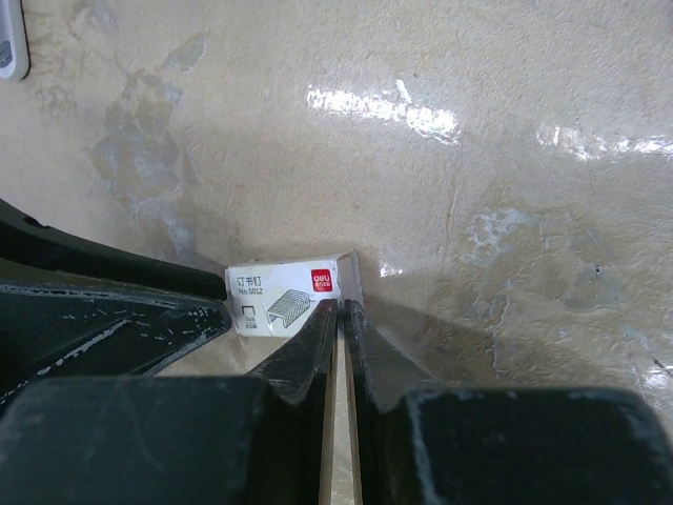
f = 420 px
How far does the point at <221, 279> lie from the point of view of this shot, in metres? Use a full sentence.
From where the picture was taken, the point at <221, 279> is about 0.191 m away.
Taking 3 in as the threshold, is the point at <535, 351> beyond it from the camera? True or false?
True.
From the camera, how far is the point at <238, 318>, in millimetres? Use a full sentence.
The distance from the camera to the point at <238, 318> is 177 mm.
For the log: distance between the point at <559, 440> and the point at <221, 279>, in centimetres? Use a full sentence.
Going straight from the point at <559, 440> to the point at <221, 279> covers 17.6 cm.
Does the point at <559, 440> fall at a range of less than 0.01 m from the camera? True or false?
False.
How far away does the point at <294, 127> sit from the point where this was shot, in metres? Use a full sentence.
The point at <294, 127> is at a depth of 0.170 m.
